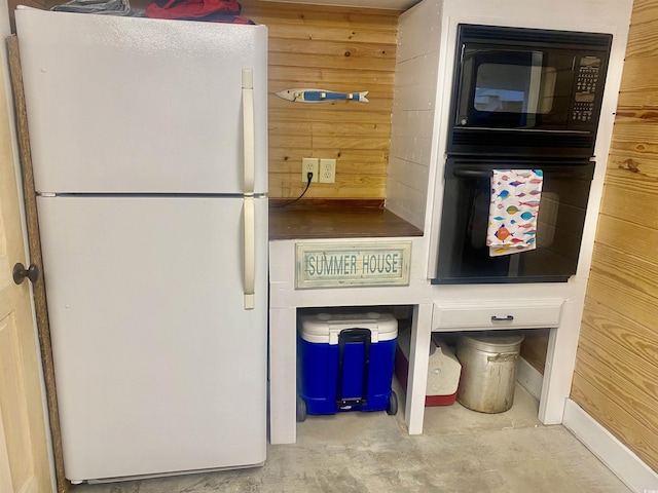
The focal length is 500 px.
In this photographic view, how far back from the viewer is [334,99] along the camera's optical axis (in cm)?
224

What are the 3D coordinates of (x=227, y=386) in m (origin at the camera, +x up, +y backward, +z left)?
(-0.49, -1.75, 0.35)

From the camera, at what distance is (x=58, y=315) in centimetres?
157

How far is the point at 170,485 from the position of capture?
1.83m

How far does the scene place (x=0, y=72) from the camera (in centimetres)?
134

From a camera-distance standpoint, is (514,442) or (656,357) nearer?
(656,357)

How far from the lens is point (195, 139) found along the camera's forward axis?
151cm

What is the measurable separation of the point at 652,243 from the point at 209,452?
5.68 ft

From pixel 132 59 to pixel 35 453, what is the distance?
122 centimetres

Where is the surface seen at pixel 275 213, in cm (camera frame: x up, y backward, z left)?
(15, -223, 24)

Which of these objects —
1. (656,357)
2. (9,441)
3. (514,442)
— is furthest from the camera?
(514,442)

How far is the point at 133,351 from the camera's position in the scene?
1.65 meters

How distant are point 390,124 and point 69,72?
1393 mm

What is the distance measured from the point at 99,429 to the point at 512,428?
1.67 meters

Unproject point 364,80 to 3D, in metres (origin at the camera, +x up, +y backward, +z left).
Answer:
(0.75, -2.29, -0.16)

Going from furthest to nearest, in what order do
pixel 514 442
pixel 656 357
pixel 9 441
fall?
pixel 514 442 > pixel 656 357 > pixel 9 441

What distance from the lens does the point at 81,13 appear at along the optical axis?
4.63ft

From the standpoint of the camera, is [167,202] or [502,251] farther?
[502,251]

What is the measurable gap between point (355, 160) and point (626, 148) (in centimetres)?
110

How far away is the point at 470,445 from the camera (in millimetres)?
2088

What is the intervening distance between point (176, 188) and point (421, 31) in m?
1.14

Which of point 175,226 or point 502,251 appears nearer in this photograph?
point 175,226

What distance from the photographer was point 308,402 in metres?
2.17
